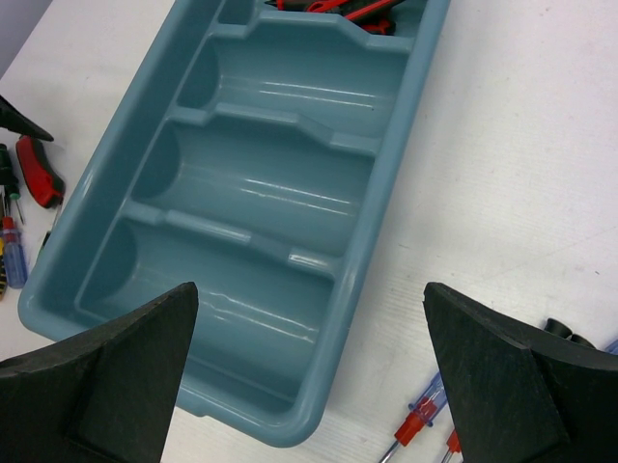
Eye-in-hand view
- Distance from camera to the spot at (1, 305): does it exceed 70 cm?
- no
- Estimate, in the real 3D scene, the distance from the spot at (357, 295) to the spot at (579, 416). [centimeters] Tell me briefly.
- Between the spot at (357, 295) and the spot at (579, 416), the distance is 21.1 cm.
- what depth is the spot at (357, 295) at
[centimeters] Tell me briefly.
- The spot at (357, 295) has a depth from the camera of 27.3 cm.
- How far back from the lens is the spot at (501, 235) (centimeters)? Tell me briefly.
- The camera is separated from the spot at (501, 235) by 34.6 cm.
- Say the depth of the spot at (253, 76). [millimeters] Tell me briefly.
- The camera sees the spot at (253, 76) at a depth of 459 mm.
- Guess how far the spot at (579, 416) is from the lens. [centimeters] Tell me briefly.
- Relative to the camera, the spot at (579, 416) sits at a depth of 6.3 cm.
